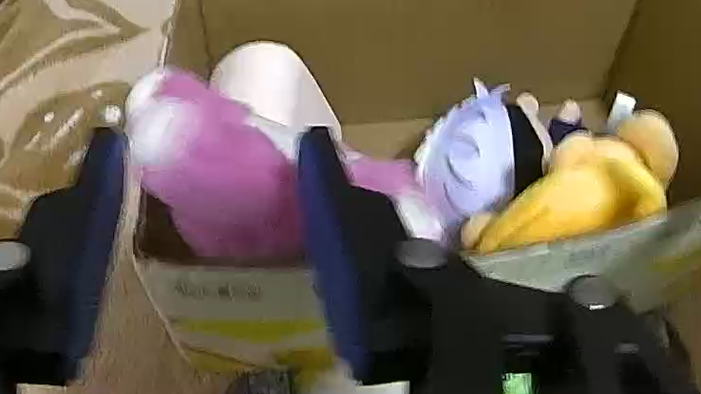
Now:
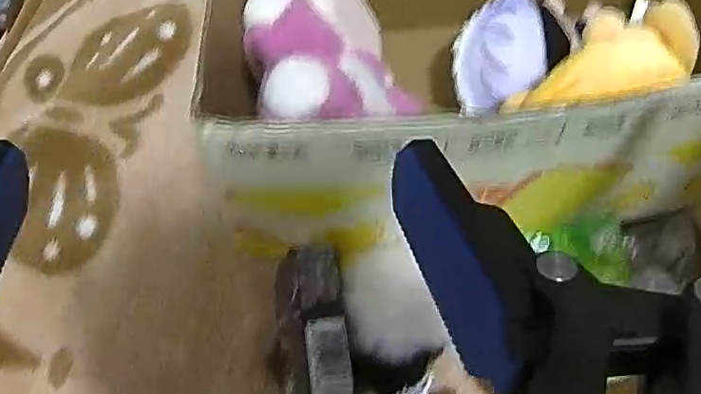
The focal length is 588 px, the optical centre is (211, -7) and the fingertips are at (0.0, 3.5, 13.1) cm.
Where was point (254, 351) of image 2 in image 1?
out of view
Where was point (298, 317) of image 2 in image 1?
out of view
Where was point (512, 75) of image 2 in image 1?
[477, 190]
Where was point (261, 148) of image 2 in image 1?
[211, 285]
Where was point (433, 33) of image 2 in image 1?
[395, 127]
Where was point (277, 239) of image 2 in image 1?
[228, 358]
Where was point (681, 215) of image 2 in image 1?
[654, 315]
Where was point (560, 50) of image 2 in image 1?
[531, 161]
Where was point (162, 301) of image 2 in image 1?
out of view
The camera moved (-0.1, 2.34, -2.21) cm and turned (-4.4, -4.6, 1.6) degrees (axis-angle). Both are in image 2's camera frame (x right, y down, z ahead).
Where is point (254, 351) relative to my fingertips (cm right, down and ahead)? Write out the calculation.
Same point in image 1: out of view, so can't triangulate
Depth by eye ≈ 22.2 cm
Right of the camera ≈ 1.9 cm
Down from the camera ≈ 15.7 cm
From the fingertips = (right, down, depth) - fingertips = (1.9, 15.7, 22.2) - (0.0, 3.5, 13.1) = (1.9, 12.2, 9.1) cm
Would closing now pinch that exact spot? no
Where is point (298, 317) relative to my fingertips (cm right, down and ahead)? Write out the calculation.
Same point in image 1: out of view, so can't triangulate
Depth by eye ≈ 18.9 cm
Right of the camera ≈ 3.2 cm
Down from the camera ≈ 11.8 cm
From the fingertips = (right, down, depth) - fingertips = (3.2, 11.8, 18.9) - (0.0, 3.5, 13.1) = (3.2, 8.3, 5.8) cm
Would closing now pinch that exact spot? no
